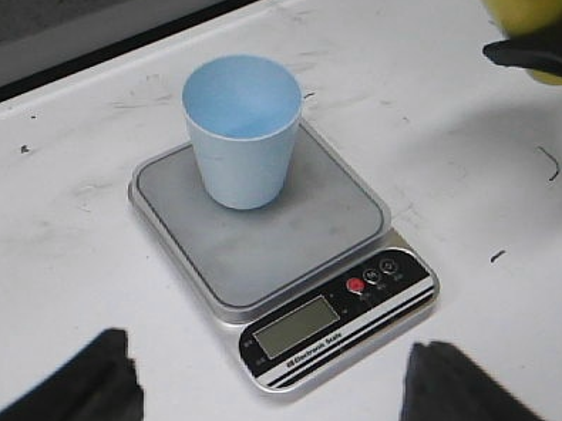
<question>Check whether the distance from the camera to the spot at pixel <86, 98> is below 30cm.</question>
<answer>no</answer>
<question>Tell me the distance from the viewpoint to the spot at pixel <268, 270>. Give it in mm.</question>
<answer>448mm</answer>
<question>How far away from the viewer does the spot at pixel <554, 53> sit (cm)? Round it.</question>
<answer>41cm</answer>
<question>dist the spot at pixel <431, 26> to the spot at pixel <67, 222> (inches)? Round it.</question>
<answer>15in</answer>
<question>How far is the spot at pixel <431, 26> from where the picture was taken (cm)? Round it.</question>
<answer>67cm</answer>
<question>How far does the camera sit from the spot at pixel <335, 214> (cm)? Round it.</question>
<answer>48cm</answer>
